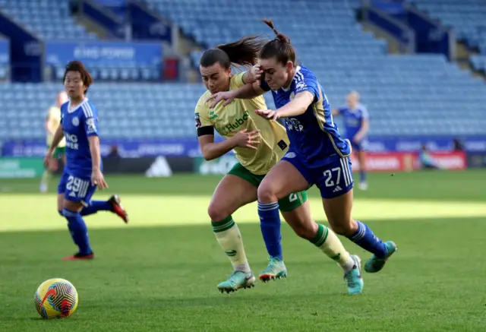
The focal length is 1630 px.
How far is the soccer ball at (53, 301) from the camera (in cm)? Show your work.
Edges: (34, 298), (78, 298)
True size ≈ 29.6 cm
Size in pixels = 78 - 34 = 44 px
Distance from the camera = focal length * true size / size in pixels = 1630 * 29.6 / 44 = 1096.5 cm
